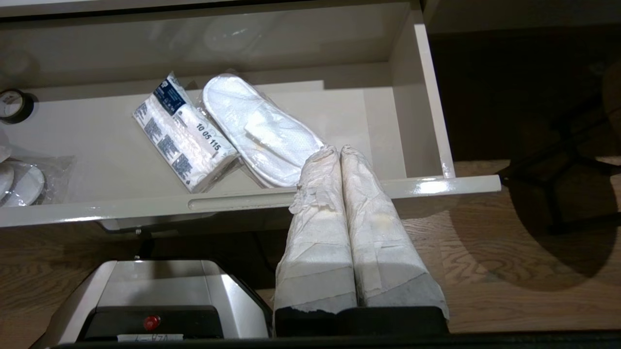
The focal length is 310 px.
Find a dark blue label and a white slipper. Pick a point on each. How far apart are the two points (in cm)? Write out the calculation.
Dark blue label: at (167, 95), depth ≈ 53.7 cm
White slipper: at (274, 142), depth ≈ 50.3 cm
Offset across the image ≈ 20.9 cm
Depth offset = 53.7 - 50.3 = 3.4 cm
Total distance = sqrt(offset across the image^2 + depth offset^2) = sqrt(20.9^2 + 3.4^2) = 21.2 cm
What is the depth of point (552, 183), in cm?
92.1
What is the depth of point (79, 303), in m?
0.63
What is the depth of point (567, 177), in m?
0.96
